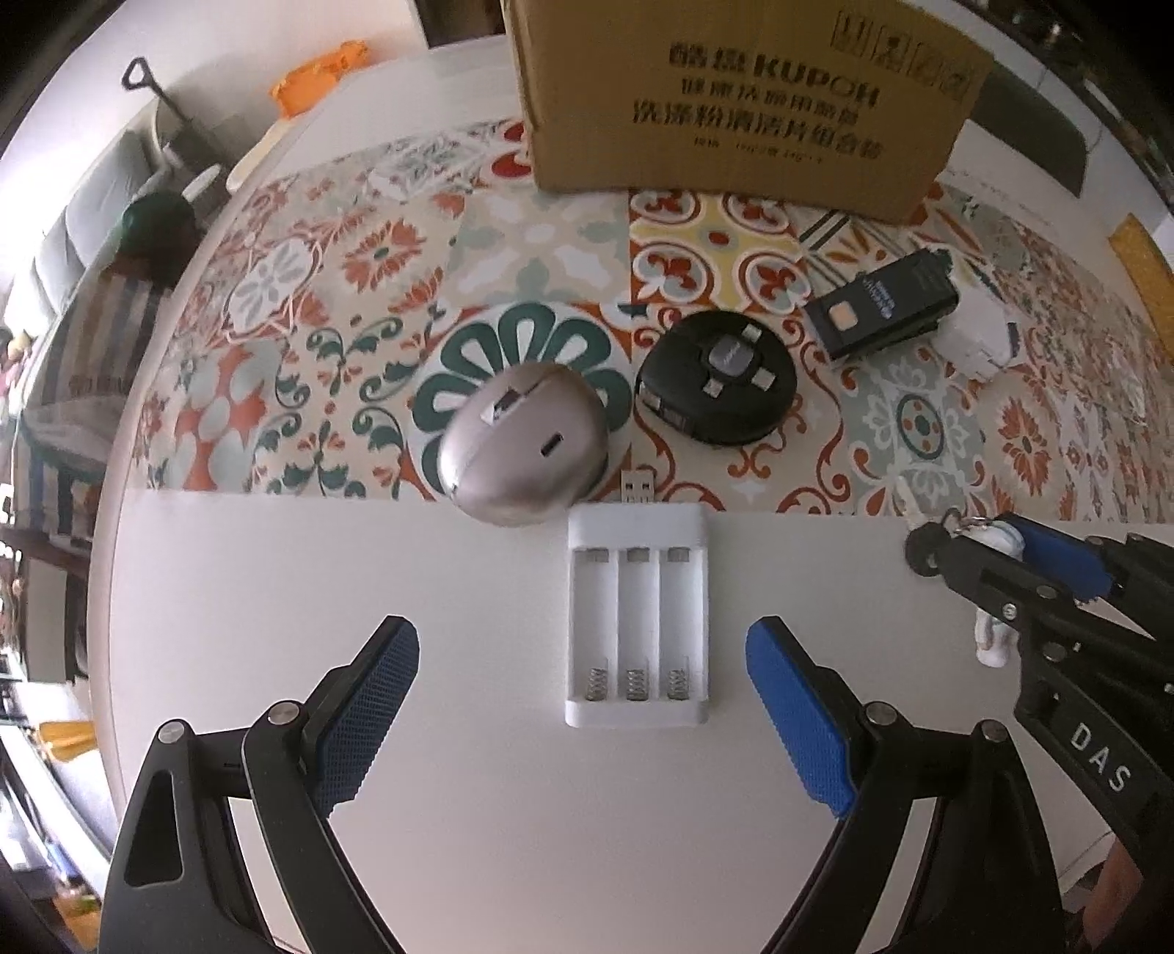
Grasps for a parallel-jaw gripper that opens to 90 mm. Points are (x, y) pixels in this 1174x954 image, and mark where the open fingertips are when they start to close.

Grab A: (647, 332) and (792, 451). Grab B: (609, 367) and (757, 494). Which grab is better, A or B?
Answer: A

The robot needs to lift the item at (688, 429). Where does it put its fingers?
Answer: [[627, 347], [806, 429]]

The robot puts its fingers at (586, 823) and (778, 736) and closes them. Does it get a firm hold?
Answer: No

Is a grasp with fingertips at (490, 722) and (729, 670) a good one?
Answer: No

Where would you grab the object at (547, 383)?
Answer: [[432, 545], [657, 468]]

